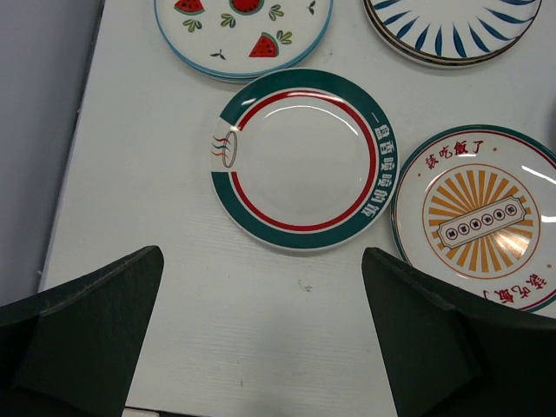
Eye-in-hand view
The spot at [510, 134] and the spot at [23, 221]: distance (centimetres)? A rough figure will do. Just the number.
53
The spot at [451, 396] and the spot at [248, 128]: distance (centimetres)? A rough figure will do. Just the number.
34
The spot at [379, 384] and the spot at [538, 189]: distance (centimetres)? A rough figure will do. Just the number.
27
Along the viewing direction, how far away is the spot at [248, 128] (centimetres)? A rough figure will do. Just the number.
38
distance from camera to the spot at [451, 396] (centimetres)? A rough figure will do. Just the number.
8
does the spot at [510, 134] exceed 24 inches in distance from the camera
No
